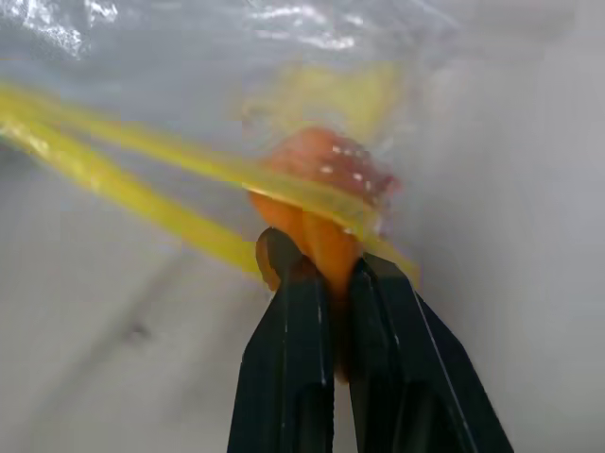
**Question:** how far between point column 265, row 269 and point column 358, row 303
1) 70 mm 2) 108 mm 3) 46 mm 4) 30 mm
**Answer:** 4) 30 mm

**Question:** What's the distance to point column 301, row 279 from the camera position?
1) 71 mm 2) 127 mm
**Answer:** 1) 71 mm

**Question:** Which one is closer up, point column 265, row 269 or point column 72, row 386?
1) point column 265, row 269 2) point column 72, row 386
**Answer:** 1) point column 265, row 269

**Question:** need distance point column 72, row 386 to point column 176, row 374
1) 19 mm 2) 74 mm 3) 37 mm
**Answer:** 3) 37 mm

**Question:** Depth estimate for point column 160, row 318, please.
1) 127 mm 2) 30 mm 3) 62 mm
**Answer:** 1) 127 mm

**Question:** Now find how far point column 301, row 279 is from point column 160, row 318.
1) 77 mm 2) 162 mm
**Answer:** 1) 77 mm

